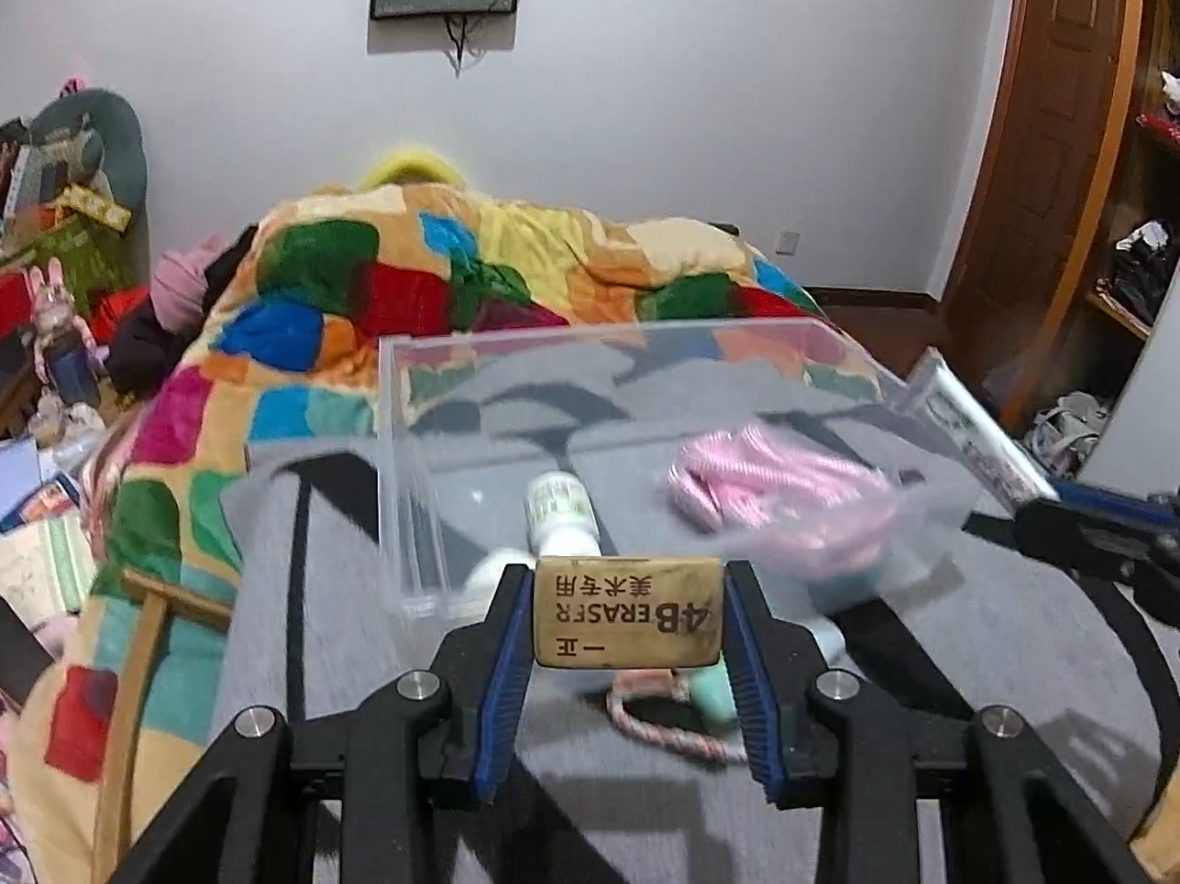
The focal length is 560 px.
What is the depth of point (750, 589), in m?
0.107
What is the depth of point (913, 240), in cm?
212.6
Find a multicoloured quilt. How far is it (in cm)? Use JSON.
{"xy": [424, 260], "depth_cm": 66.8}
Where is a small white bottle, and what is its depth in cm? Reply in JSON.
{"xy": [561, 512], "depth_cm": 23.0}
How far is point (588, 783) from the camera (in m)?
0.164
